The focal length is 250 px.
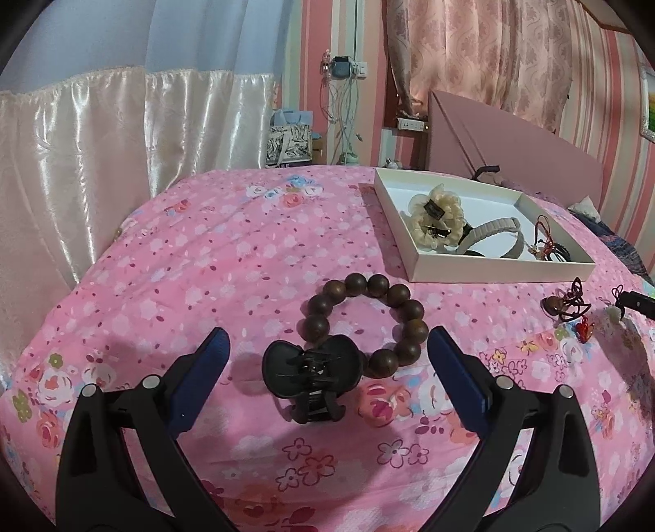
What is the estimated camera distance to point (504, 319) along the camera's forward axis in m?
0.186

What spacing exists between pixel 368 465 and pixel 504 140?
5.415 feet

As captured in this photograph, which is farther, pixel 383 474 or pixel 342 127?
pixel 342 127

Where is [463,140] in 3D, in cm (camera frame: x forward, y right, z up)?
(111.1, 73.4, 64.8)

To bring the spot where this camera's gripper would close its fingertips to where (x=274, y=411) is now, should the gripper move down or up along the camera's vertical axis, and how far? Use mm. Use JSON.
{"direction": "down", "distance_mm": 54}

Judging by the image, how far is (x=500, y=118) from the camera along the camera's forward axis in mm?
1050

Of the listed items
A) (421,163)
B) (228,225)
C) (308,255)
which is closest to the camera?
(308,255)

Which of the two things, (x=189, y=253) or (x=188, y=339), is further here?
(x=189, y=253)

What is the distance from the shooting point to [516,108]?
1.054 meters

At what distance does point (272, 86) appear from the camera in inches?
24.91

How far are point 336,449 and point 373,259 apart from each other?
0.180 meters

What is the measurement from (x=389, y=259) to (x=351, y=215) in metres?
0.099

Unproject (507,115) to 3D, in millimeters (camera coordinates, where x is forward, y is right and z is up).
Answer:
(1040, 1087, 879)

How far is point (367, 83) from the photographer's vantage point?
3.456 feet

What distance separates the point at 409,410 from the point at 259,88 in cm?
81.4

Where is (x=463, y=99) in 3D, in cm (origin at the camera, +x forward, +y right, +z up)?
(101.9, 73.7, 87.9)

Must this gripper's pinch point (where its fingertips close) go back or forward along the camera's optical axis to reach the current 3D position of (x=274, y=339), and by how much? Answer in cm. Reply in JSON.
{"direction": "forward", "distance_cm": 4.1}

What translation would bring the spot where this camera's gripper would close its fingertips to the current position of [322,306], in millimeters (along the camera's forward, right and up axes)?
(55, -3, 1)

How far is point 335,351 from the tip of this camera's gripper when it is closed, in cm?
1.5

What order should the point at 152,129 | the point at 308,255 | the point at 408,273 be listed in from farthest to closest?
the point at 152,129, the point at 308,255, the point at 408,273

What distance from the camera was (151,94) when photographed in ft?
0.952

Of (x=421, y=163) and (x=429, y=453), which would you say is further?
(x=421, y=163)

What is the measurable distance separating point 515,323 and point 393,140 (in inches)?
50.64

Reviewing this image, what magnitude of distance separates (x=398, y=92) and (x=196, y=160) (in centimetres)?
107.4

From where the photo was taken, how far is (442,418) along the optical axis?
0.123 m

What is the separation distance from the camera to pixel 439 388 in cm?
14.0

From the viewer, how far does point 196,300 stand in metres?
0.189
